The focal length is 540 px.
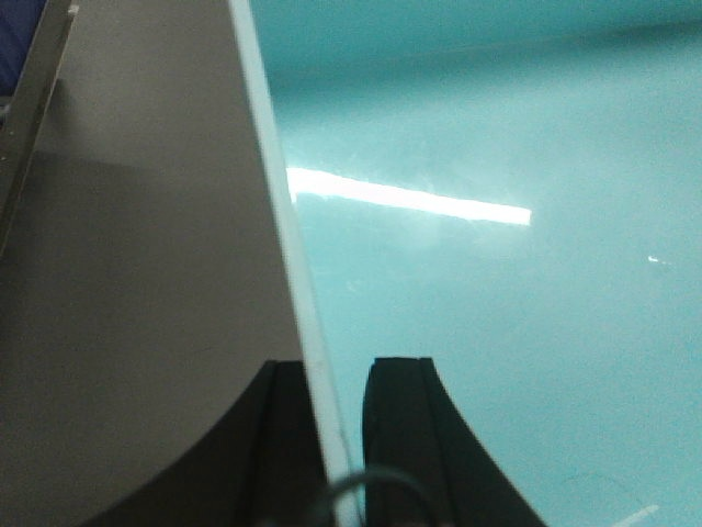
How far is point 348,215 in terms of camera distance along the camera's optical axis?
8.47 inches

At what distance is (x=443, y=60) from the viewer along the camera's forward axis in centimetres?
23.4

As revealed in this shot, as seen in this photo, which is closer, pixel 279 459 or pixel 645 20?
pixel 279 459

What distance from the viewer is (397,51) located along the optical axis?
0.226 metres

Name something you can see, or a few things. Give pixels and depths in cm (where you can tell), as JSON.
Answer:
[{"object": "thin grey cable", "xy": [373, 473]}, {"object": "blue bin", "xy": [505, 331], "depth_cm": 20.5}]

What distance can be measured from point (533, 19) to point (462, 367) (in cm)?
14.8

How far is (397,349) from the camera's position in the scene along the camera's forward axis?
200 mm

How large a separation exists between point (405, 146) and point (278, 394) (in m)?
0.143

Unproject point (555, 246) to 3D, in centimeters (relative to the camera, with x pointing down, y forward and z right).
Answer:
(0.2, 21.8, 8.7)

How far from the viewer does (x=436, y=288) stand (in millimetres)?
209

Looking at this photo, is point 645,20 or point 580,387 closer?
point 580,387

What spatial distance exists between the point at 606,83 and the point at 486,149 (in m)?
0.067

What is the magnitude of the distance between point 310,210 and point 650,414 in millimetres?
149

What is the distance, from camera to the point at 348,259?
0.694 ft

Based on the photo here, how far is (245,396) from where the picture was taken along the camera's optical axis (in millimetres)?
96

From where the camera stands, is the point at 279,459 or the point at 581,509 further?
the point at 581,509

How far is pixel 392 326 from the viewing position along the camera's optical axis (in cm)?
20.4

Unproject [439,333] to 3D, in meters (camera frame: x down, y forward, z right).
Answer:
(0.034, 0.205, 0.038)
